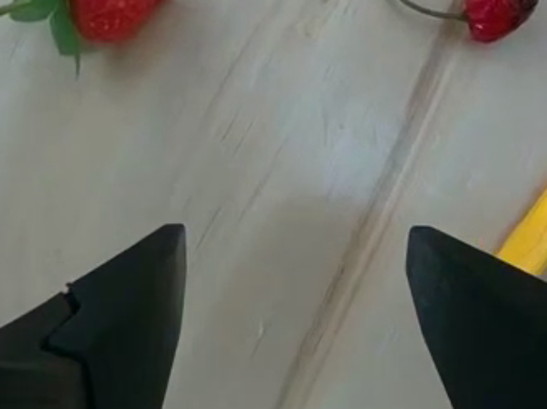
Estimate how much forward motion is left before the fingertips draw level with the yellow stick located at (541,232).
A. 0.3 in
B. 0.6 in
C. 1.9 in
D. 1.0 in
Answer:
C
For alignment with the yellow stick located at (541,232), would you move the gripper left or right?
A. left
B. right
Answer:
B
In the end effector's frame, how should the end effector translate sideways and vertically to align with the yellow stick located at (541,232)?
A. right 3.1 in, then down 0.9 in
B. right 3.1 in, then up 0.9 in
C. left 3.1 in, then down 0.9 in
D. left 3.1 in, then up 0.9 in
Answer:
A
